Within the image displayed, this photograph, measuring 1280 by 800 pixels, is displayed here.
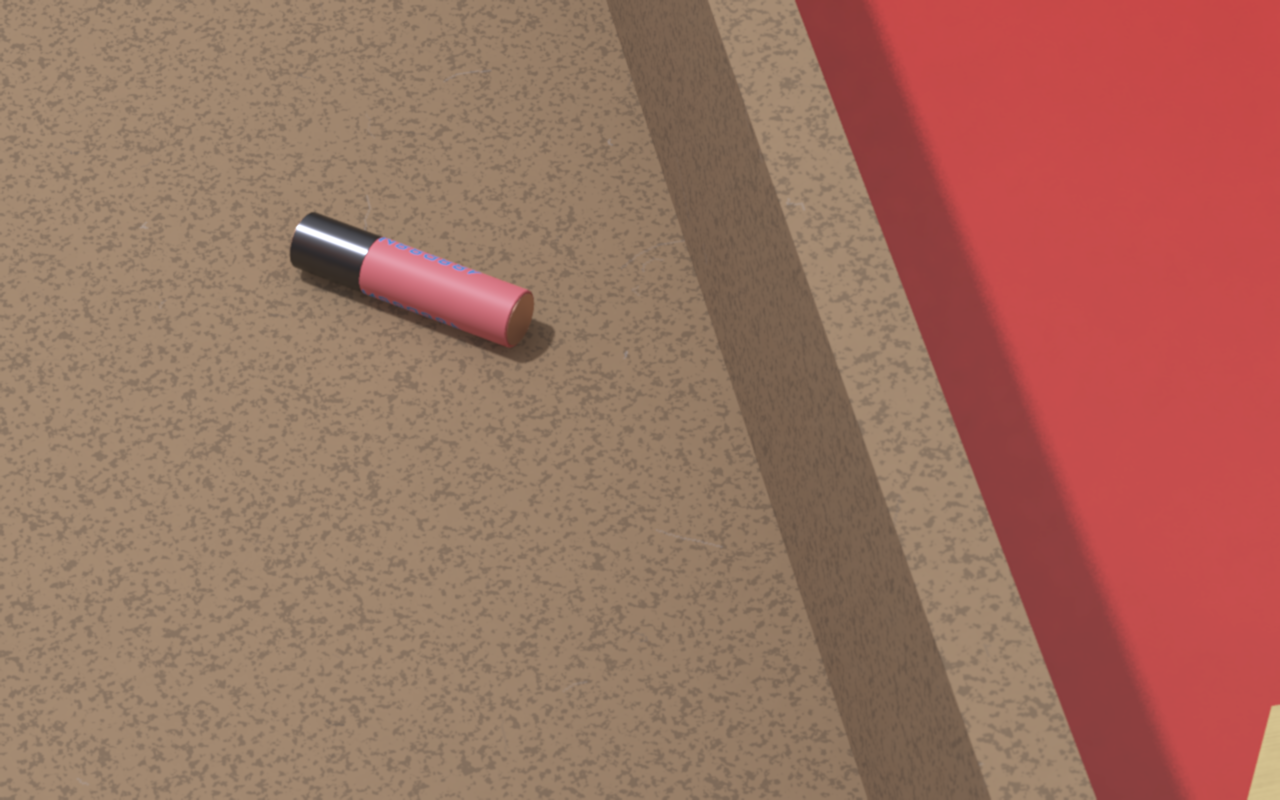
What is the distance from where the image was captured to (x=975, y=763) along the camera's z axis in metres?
0.543

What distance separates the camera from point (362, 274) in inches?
27.61

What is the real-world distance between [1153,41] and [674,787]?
0.661 ft

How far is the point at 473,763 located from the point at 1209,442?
0.466ft

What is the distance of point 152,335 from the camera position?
70.2cm

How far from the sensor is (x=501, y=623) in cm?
65.5

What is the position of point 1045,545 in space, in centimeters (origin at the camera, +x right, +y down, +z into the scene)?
(6.7, 2.4, 66.9)

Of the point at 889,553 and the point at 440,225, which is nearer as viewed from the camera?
the point at 889,553

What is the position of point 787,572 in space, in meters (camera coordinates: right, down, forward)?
(0.024, 0.028, 0.662)

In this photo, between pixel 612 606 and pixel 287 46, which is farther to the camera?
pixel 287 46

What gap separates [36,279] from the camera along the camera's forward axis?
28.05 inches

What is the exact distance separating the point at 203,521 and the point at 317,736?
51 mm

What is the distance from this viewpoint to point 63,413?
68.9cm

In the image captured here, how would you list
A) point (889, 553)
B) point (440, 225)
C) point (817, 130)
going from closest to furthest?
1. point (889, 553)
2. point (817, 130)
3. point (440, 225)

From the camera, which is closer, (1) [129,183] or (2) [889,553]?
(2) [889,553]

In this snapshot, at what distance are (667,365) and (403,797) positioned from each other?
0.103 m

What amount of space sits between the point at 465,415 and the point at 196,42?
0.112m

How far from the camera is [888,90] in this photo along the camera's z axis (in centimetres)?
74.8

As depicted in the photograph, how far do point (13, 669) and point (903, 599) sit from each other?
159 mm

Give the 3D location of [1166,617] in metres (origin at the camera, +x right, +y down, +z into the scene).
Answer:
(0.086, 0.036, 0.657)

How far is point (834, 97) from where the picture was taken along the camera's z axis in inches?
29.41

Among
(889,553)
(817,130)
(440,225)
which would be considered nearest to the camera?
(889,553)

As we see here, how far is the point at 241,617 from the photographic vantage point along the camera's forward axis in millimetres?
657
